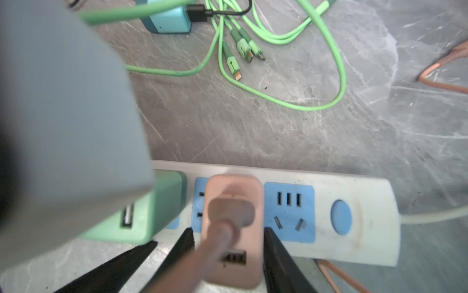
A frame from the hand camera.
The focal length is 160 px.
(1) Facing the camera, which way do I nudge the green charger near x=132, y=226 so it gets nearer the white power strip, my right or left?
Solution: left
(2) Pushing a blind up over this picture from the bottom, which disappears first: the teal charger near x=171, y=21 or the blue switch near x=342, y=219?
Solution: the blue switch
(3) If a laser pointer held at the blue switch put its dot on the green charger near x=132, y=226, in which direction across the image was it shining, left or right?
Solution: left
(4) Would a small pan to the right move the blue switch closer to the edge of the picture?
Solution: no
(5) Poking the teal charger near x=171, y=21 so it drifts away from the white power strip: left or right side, as the camera sees it?
Solution: right
(6) Making a collage where they overlap and the real depth order is kept, which of the white power strip or the teal charger near x=171, y=21 goes in front?
Solution: the white power strip
